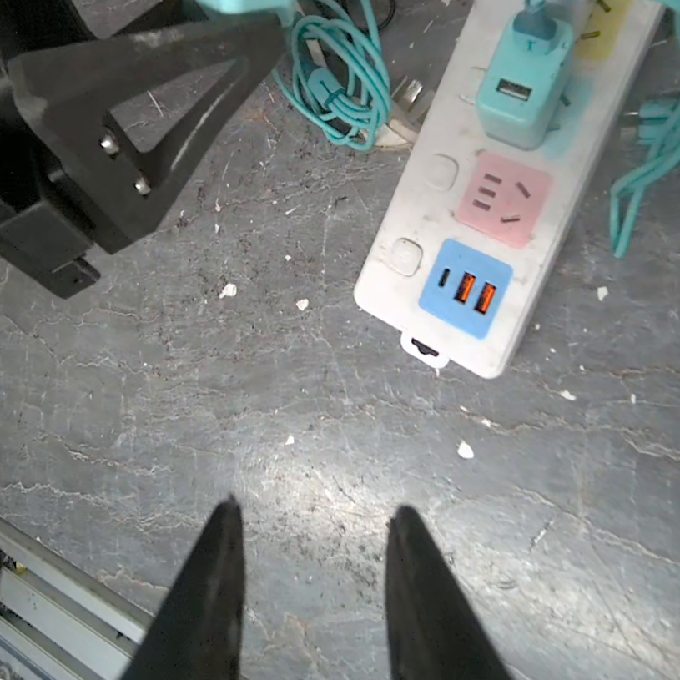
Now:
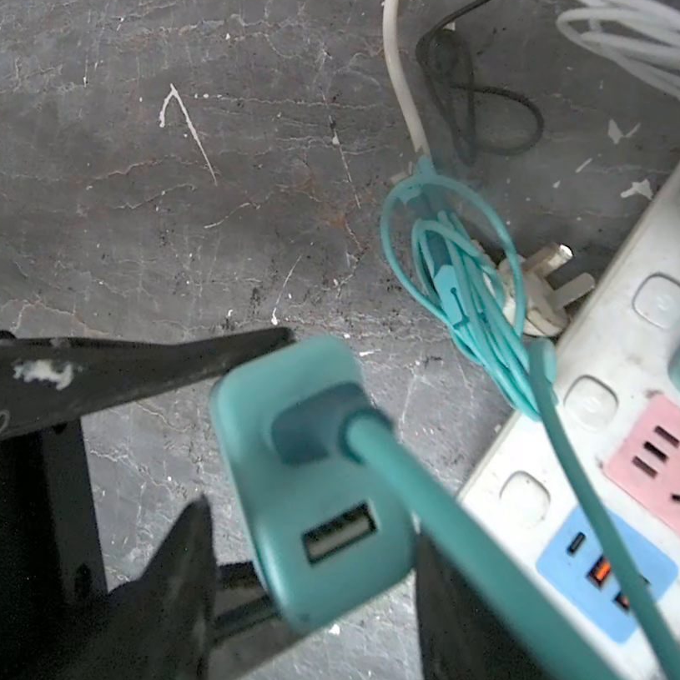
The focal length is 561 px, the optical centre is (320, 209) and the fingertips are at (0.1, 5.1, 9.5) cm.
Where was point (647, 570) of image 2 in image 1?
[493, 278]
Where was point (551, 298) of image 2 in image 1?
[409, 116]
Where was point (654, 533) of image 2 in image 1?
[493, 250]
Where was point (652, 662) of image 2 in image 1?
[504, 345]
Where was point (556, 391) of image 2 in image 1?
[416, 168]
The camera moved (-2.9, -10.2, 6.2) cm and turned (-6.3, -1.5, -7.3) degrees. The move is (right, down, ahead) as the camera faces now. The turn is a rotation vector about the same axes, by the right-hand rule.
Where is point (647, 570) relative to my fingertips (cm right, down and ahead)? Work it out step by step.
Match in image 1: (493, 278)
Lens distortion: small
Corrected for the turn = (493, 278) rotated by (6.3, 1.5, 7.3) degrees = (501, 239)
Shift in y = 239 - 570 = -331 px
Pixels from centre = 239 - 209 = 30 px
Depth = (focal length × move down - pixels from centre × move ahead) / shift = (561 × (-10.2) - 30 × 6.2) / (-331) = (-5722.2 - 186) / (-331) = -5908.2 / (-331) = 17.8 cm
Right of the camera ≈ 10.4 cm
Down from the camera ≈ 10.7 cm
Offset = (right, down, depth) - fingertips = (10.4, 10.7, 17.8) - (0.1, 5.1, 9.5) = (10.3, 5.6, 8.3) cm
Between the fingers? no
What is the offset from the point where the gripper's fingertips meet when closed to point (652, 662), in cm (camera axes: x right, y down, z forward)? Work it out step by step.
Match in image 1: (504, 345)
Lens distortion: small
Corrected for the turn = (504, 345) rotated by (6.3, 1.5, 7.3) degrees = (501, 305)
Shift in y = 305 - 662 = -357 px
Pixels from centre = 305 - 209 = 96 px
Depth = (focal length × move down - pixels from centre × move ahead) / shift = (561 × (-10.2) - 96 × 6.2) / (-357) = (-5722.2 - 595.2) / (-357) = -6317.4 / (-357) = 17.7 cm
Right of the camera ≈ 10.5 cm
Down from the camera ≈ 13.4 cm
Offset = (right, down, depth) - fingertips = (10.5, 13.4, 17.7) - (0.1, 5.1, 9.5) = (10.4, 8.3, 8.2) cm
Between the fingers? no
